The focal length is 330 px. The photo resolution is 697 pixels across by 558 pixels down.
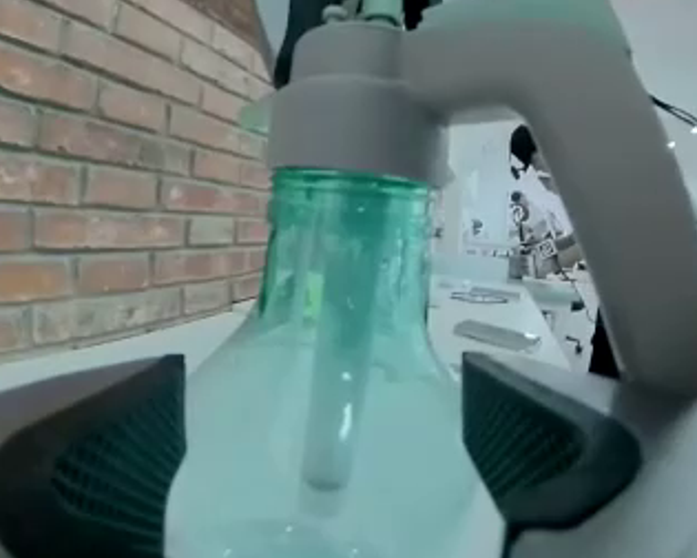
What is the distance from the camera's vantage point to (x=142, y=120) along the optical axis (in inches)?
15.15

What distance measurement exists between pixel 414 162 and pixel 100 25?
0.474m

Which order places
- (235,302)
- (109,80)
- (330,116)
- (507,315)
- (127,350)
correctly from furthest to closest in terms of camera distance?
(507,315) → (235,302) → (127,350) → (109,80) → (330,116)

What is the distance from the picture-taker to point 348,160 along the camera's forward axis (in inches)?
3.48

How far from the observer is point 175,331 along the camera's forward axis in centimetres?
50.6

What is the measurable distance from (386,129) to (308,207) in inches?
1.25

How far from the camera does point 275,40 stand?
0.106 meters

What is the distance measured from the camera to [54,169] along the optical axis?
0.295 metres

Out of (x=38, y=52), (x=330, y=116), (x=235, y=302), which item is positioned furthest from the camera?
(x=235, y=302)

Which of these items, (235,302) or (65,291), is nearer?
(65,291)

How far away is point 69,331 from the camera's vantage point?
358mm

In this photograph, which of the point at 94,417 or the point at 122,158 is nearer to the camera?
the point at 94,417

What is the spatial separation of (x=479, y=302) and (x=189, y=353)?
70.6 cm

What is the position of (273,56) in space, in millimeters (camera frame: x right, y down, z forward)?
(-29, -85, 108)

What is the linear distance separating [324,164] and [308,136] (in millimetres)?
10

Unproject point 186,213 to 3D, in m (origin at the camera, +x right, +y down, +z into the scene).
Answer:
(-0.264, -0.099, 0.503)

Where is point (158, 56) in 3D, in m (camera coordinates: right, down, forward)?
(-0.283, -0.312, 0.371)

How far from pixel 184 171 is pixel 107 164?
0.135m

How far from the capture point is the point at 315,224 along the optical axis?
0.311 ft

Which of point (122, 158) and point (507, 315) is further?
point (507, 315)

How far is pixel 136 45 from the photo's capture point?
1.097ft

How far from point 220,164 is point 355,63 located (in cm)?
53.4

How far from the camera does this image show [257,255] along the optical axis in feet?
2.293
